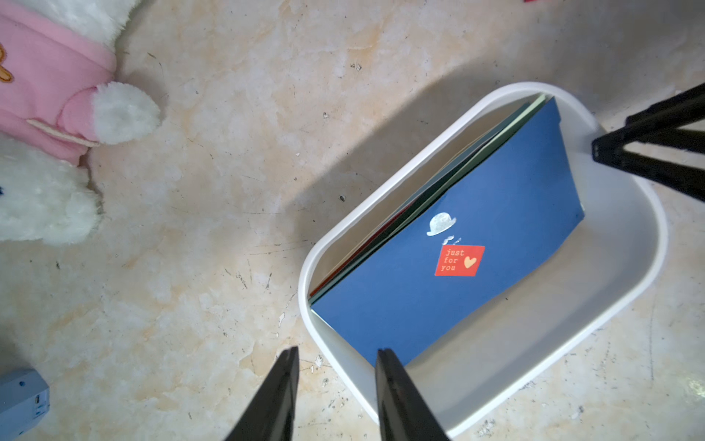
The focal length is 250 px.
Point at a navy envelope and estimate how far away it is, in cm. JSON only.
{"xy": [495, 191], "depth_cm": 18.7}
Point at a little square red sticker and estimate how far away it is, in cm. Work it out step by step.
Location: (459, 261)
Edge pixels: (459, 276), (460, 245)
Size in the image = sqrt((460 - 459)**2 + (276 - 245)**2) = 31 px
True size ~ 2.5 cm
Distance from the camera = focal length * true size / size in the image = 250 * 2.5 / 31 = 20.2 cm
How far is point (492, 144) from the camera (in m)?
0.174
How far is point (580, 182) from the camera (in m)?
0.188
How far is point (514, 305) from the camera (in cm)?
22.9
